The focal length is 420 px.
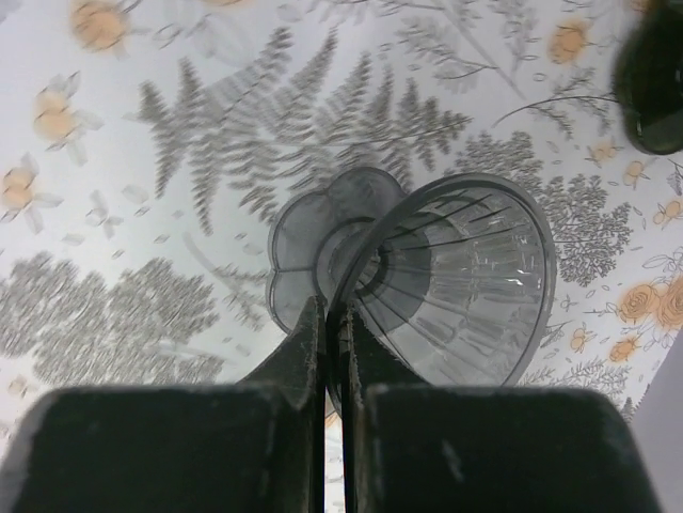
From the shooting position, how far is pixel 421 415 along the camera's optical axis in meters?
0.03

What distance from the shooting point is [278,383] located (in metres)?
0.08

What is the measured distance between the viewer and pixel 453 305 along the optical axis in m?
0.20

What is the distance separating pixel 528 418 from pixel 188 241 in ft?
0.64

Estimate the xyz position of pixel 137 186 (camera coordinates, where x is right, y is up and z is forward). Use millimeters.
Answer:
(-93, 33, 190)

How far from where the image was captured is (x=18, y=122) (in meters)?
0.17

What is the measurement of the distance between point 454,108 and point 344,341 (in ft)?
0.51

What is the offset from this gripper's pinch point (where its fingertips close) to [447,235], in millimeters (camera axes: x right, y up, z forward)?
(52, 28, 44)

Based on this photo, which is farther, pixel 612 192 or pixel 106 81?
pixel 612 192

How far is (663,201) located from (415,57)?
19.5 centimetres

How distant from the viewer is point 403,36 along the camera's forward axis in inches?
7.68

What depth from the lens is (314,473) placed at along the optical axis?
0.06 meters

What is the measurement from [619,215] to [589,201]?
2.8 cm

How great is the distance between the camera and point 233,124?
0.19 metres

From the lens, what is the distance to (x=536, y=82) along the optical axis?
219 millimetres

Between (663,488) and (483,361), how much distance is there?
0.981 feet

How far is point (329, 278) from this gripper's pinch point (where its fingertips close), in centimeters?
8.0

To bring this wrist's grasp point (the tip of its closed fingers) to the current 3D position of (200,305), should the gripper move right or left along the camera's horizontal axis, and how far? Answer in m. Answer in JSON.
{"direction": "left", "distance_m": 0.070}

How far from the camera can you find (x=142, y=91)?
0.583ft

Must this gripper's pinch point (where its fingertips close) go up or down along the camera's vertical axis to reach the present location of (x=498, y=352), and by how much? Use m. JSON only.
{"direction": "down", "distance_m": 0.025}

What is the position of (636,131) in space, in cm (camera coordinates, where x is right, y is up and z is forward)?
(17.4, 7.4, 24.3)

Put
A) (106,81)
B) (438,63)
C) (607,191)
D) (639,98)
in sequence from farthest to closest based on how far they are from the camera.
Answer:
1. (607,191)
2. (639,98)
3. (438,63)
4. (106,81)

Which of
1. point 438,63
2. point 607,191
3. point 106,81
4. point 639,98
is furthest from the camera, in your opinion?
point 607,191

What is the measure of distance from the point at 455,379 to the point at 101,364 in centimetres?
17.8

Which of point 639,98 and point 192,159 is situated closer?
point 192,159

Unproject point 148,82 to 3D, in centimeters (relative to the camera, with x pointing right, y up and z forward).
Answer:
(-8.2, 7.5, 17.7)
